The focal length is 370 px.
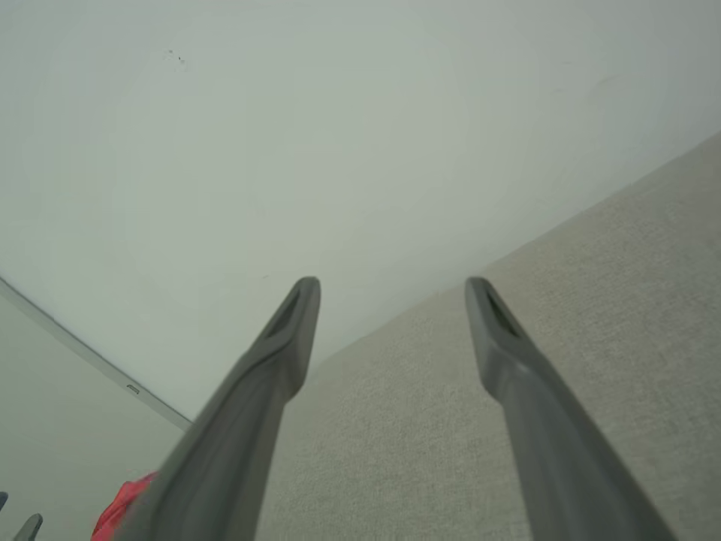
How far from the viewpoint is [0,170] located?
78.1 centimetres

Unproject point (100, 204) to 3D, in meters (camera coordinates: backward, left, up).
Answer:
(-0.764, 0.524, 0.135)

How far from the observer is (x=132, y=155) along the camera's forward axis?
691 mm

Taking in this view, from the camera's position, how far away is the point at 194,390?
996 millimetres

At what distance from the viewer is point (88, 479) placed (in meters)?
0.876

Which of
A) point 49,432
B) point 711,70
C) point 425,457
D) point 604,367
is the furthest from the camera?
point 49,432

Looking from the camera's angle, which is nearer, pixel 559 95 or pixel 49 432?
pixel 559 95

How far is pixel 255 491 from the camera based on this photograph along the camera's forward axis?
6.7cm

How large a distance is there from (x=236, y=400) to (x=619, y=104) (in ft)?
1.961

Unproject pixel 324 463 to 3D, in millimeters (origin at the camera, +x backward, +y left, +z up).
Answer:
(-369, 35, -193)

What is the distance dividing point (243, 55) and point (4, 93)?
50.1 cm

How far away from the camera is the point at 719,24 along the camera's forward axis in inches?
15.45

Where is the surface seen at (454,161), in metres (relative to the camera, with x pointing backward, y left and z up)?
(-0.556, -0.144, 0.169)

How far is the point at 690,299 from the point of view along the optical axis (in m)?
0.218

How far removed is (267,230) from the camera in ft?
2.294

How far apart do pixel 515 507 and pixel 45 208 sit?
1006 millimetres

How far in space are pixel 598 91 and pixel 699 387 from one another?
0.440 metres

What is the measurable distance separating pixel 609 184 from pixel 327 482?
54.4 cm

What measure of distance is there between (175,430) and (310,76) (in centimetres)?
99.9

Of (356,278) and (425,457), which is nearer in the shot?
(425,457)

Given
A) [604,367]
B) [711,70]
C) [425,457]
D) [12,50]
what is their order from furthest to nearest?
[12,50] → [711,70] → [425,457] → [604,367]

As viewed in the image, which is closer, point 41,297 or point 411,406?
point 411,406

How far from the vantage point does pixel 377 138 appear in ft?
1.866
